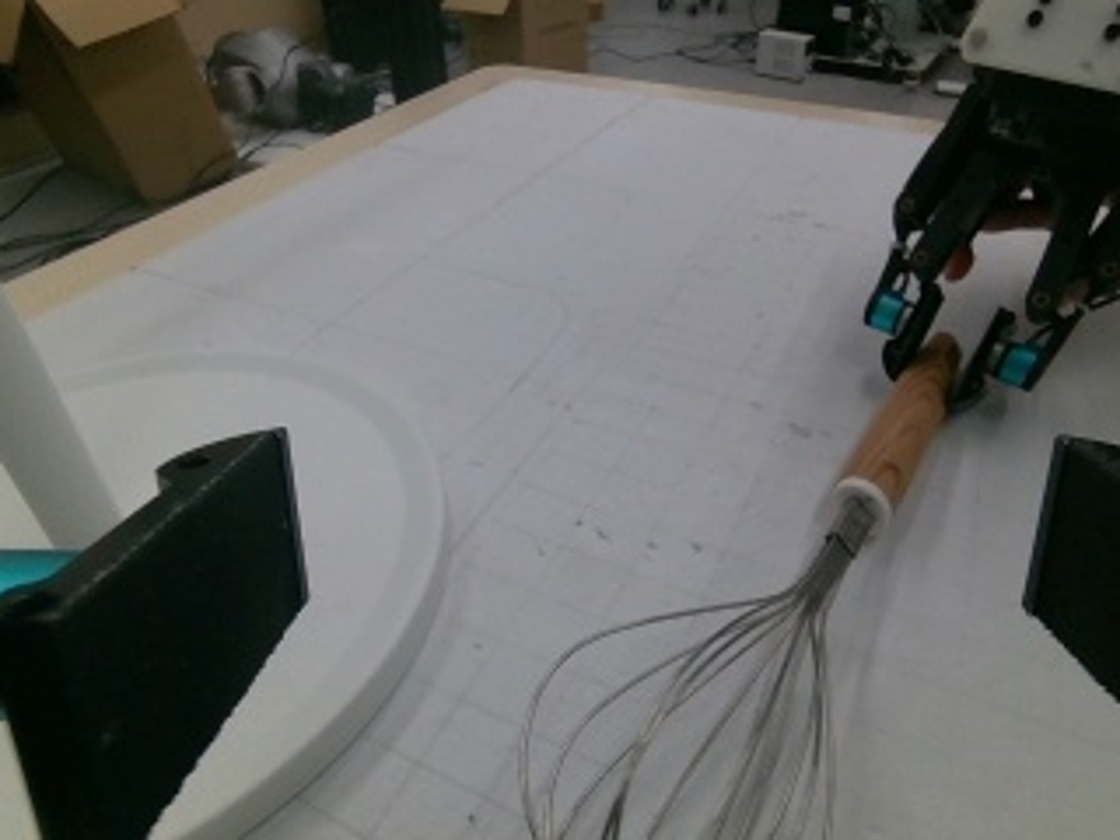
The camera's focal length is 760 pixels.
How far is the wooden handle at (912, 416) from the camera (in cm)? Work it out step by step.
Physical size ≈ 1.8 cm
Endpoints: (886, 403), (936, 429)
Apparent size = sqrt((936 - 886)^2 + (429 - 403)^2) = 56 px
Distance = focal length * physical size / apparent size = 760 * 1.8 / 56 = 24.4 cm
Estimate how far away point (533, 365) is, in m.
0.32
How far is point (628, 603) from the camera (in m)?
0.22
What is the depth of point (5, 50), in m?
1.66
